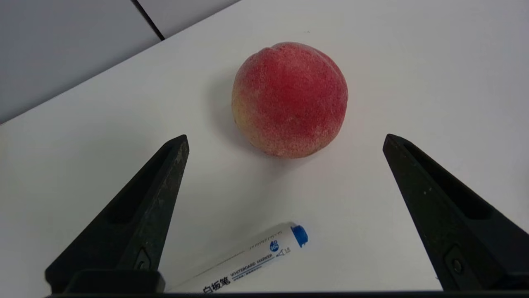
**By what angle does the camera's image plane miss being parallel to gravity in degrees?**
79

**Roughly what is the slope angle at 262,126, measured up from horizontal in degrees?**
56

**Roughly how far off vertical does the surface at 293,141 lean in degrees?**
32

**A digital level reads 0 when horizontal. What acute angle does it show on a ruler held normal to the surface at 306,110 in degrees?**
54

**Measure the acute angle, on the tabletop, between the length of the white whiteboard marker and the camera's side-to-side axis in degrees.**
30

